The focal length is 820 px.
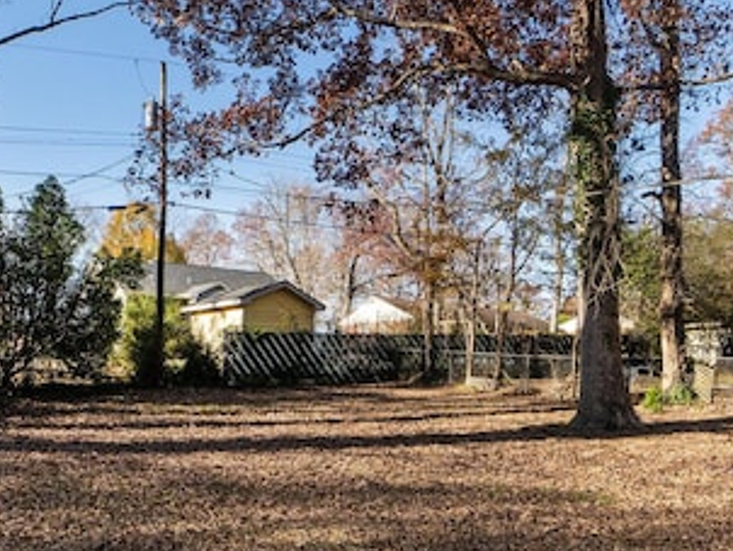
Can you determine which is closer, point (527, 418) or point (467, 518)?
point (467, 518)

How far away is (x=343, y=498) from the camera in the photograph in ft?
21.4

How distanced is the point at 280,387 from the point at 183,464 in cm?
1108

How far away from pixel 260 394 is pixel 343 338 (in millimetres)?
5038

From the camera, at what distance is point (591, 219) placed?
10154mm

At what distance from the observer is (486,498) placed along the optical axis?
679cm

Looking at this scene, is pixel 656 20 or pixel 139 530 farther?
pixel 656 20

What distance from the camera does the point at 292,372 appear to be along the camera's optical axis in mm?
19997

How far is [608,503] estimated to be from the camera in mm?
6838

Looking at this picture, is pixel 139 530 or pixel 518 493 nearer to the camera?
pixel 139 530

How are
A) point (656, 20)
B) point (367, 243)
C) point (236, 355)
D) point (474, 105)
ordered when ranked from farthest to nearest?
point (367, 243) → point (236, 355) → point (474, 105) → point (656, 20)

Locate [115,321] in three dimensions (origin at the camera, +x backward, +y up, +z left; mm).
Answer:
(-14768, -866, 4666)

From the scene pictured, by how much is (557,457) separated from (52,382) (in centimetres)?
939

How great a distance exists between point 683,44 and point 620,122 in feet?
3.43

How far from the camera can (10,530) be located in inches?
194

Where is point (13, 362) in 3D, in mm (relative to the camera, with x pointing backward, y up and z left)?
(-13340, -1491, 6018)

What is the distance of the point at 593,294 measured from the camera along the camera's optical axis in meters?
10.3

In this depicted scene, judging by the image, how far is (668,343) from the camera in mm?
14428

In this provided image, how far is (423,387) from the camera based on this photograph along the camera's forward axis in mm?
20612

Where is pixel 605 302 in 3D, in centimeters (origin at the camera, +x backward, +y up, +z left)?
(-1034, -36, -286)

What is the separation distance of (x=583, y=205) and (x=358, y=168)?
10.5 ft

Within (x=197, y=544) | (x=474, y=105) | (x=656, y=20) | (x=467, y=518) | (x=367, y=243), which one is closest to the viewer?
(x=197, y=544)

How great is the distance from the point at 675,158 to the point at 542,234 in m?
4.23
